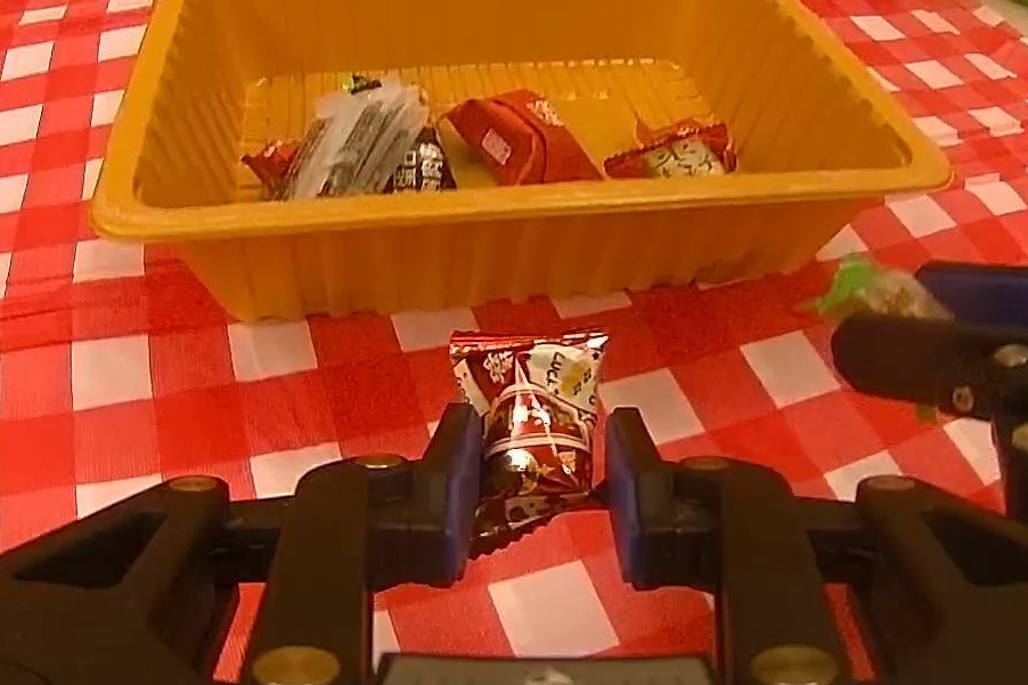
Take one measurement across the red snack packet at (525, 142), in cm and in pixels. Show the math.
Physical size ≈ 3.3 cm
Endpoints: (490, 168), (559, 119)
Size in pixels = sqrt((559 - 490)^2 + (168 - 119)^2) = 85 px
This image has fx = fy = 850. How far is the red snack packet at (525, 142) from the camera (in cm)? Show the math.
Depth = focal length * physical size / size in pixels = 850 * 3.3 / 85 = 33.0 cm
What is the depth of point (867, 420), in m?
0.269
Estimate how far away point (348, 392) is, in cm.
25.6
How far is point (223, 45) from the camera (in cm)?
35.8
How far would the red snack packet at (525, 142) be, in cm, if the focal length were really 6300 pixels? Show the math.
Depth = focal length * physical size / size in pixels = 6300 * 3.3 / 85 = 244.6 cm
